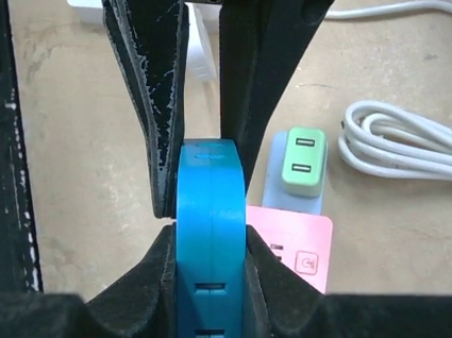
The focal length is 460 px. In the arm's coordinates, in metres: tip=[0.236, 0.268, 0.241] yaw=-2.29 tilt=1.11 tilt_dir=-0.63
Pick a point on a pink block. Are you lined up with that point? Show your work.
Pink block: at (295, 233)
Going straight down, the gripper lands at: (212, 223)
Error right in the image ≈ 0.025 m
Error up in the image ≈ 0.011 m, after correcting for the viewing angle (in raw pixels, the point is below the landing spot)
Image right, in the arm's axes = (cos(yaw), sin(yaw)) = (cos(-2.29), sin(-2.29)) = (-0.659, -0.752)
Image up, in the arm's axes = (-sin(yaw), cos(yaw)) = (0.752, -0.659)
Move = error right × image right + error up × image up = 0.025 × (-0.659, -0.752) + 0.011 × (0.752, -0.659) = (-0.008, -0.026) m
New position = tip + move = (0.236, 0.268) + (-0.008, -0.026) = (0.228, 0.242) m
Length of the move = √((-0.008)² + (-0.026)²) = 0.027 m
Lined up (within 0.02 m)? 0.027 ≥ 0.02, so no
